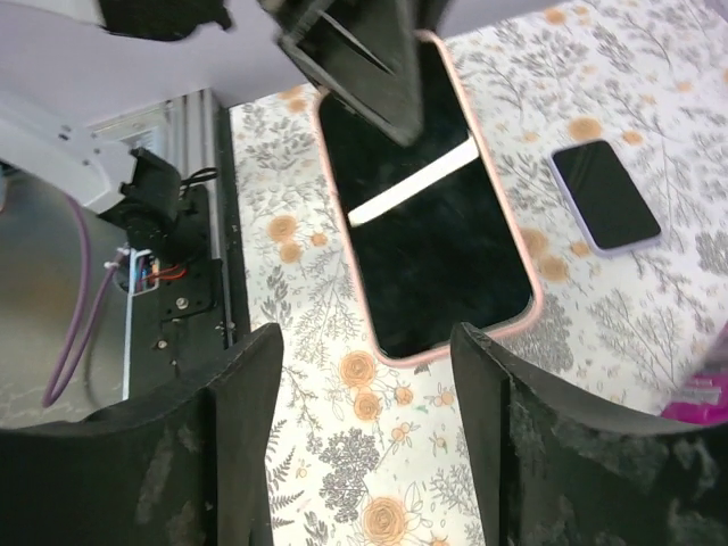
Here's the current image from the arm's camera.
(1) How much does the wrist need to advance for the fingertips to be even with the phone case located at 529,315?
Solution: About 0.6 in
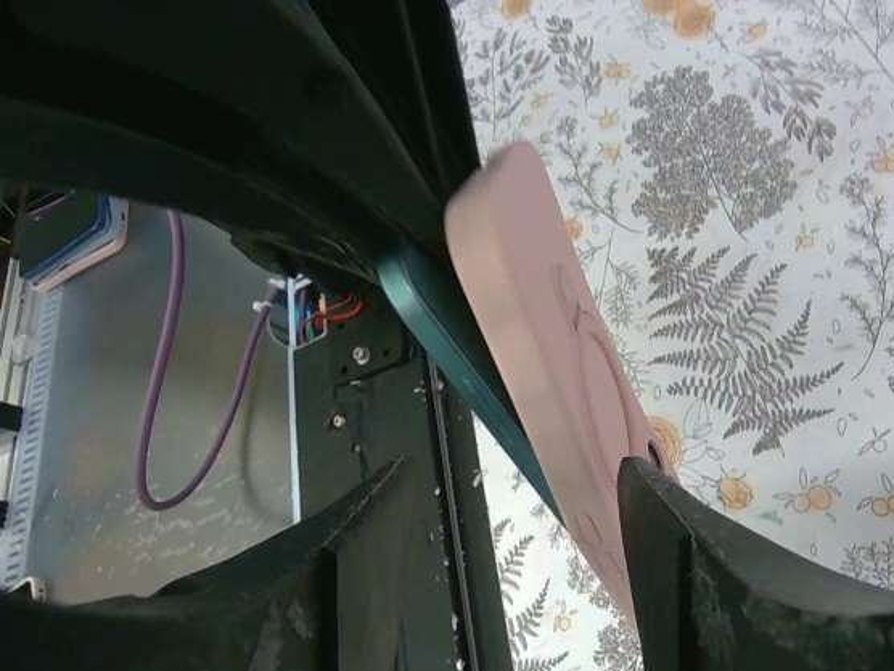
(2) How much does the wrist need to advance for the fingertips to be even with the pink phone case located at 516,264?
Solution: About 1.0 in
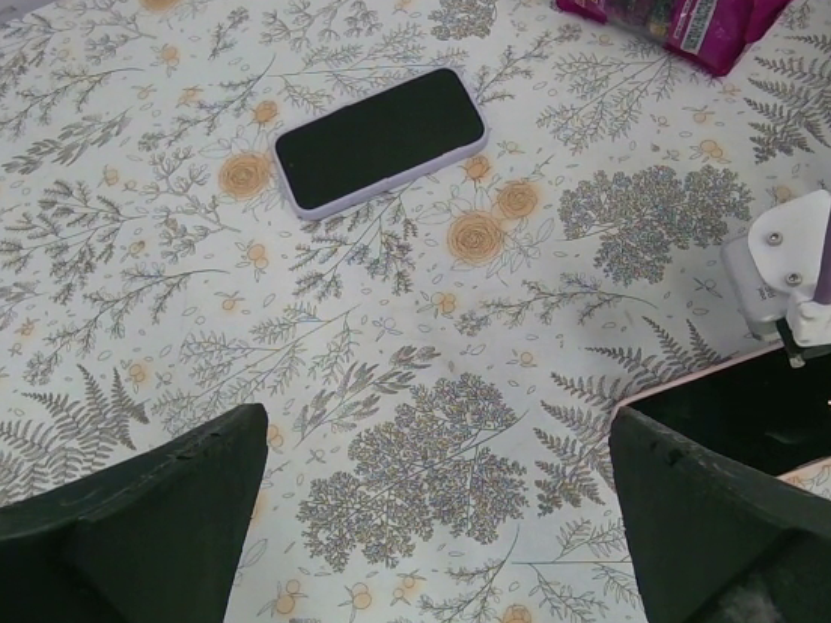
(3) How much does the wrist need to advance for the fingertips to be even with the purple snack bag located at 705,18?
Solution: About 13.6 in
